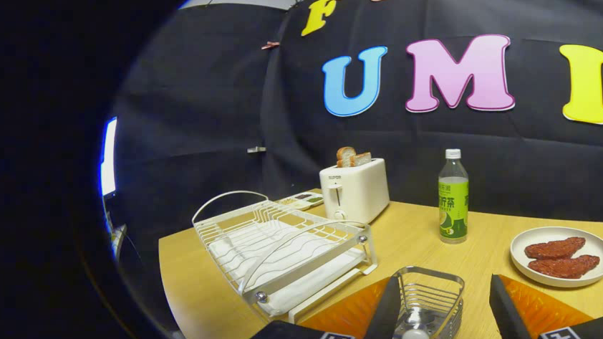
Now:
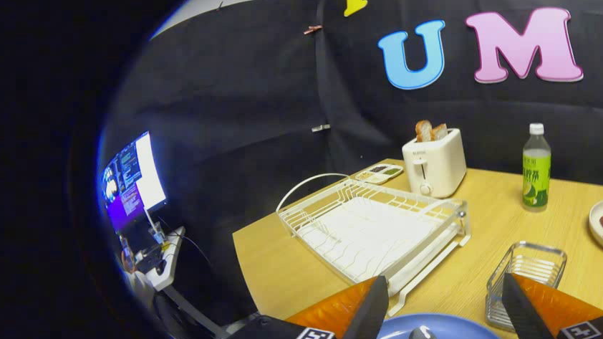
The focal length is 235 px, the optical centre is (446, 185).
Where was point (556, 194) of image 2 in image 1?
[479, 226]
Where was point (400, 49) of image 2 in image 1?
[341, 74]
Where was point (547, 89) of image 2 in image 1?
[477, 120]
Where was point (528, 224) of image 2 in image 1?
[443, 255]
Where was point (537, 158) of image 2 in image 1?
[452, 184]
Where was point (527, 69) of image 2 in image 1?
[458, 98]
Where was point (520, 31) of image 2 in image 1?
[456, 59]
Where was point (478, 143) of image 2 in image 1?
[403, 176]
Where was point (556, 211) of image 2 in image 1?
[477, 243]
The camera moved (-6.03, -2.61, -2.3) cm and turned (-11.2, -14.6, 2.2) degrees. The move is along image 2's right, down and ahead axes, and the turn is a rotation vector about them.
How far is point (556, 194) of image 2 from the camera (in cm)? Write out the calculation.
Match in image 1: (479, 226)
Lens distortion: too large to triangulate
Estimated depth ≈ 53.7 cm
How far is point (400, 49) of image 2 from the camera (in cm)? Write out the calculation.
Match in image 1: (341, 74)
Lens distortion: too large to triangulate
Estimated depth ≈ 71.7 cm
